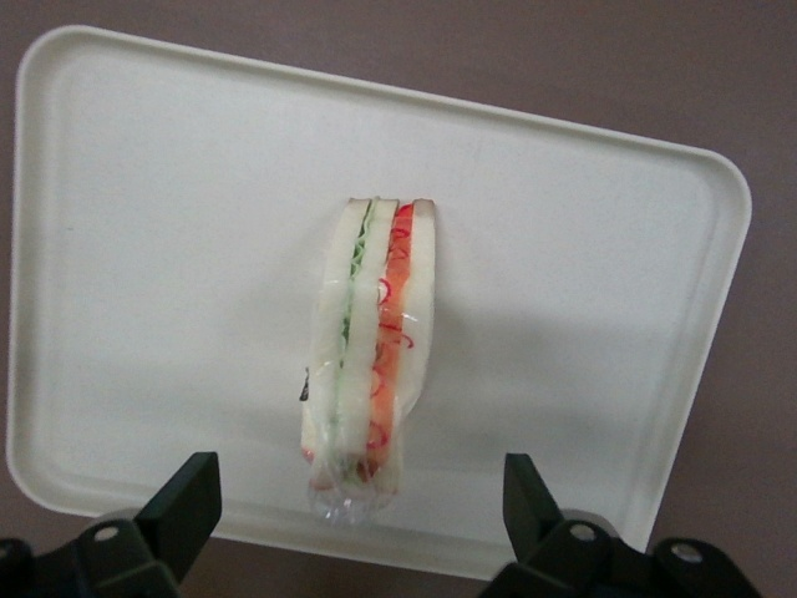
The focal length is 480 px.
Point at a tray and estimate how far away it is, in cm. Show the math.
Location: (151, 251)
Endpoints: (12, 257), (696, 391)
Size in the image = √((696 − 12)² + (391 − 257)²) = 697 px
Actual size ≈ 38.8 cm
Depth = focal length × actual size ÷ size in the image = 480 × 38.8 ÷ 697 = 26.7 cm
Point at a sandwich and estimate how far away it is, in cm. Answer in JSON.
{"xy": [367, 360], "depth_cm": 19.7}
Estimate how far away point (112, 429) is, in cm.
28.2
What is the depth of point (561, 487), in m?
0.291
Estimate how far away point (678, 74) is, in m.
0.247
